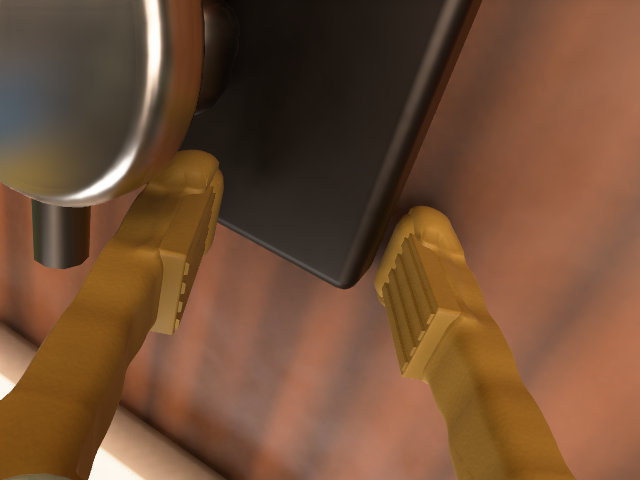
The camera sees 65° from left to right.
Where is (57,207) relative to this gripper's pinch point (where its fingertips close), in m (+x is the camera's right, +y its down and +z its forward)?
(-0.051, -0.004, -0.031)

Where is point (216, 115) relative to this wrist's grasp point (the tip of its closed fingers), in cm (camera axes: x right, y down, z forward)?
(-2.4, -3.1, 0.0)

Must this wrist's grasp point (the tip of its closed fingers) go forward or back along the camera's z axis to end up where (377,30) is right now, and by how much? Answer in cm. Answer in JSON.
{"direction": "back", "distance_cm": 2.7}

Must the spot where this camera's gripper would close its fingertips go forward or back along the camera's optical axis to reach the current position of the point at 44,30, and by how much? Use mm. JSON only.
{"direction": "back", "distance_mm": 60}

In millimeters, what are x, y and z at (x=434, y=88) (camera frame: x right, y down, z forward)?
(26, -34, 111)

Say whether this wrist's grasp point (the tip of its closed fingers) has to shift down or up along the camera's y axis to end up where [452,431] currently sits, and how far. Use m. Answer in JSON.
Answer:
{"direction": "down", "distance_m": 0.040}

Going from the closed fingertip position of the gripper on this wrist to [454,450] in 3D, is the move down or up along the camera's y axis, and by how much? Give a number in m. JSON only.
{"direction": "down", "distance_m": 0.043}

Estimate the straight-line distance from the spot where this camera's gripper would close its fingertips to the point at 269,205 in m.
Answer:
0.01

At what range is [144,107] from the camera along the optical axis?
73mm

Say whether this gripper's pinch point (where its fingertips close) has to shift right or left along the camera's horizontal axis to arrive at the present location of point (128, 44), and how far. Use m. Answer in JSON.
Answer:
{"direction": "left", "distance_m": 0.022}

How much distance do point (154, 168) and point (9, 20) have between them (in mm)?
31

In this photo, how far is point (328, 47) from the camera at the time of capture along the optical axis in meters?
0.12

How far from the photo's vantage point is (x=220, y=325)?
0.652 feet

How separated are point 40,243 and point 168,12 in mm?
67

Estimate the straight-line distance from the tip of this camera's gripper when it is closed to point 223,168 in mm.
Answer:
30

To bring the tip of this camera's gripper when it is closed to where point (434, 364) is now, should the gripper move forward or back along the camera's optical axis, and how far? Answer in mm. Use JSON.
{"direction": "back", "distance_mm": 26}

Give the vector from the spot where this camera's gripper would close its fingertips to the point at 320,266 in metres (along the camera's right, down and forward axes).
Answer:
(0.004, 0.010, 0.005)

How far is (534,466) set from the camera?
0.257 feet

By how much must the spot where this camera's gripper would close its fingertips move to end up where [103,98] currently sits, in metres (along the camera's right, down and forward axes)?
(-0.028, -0.019, -0.060)
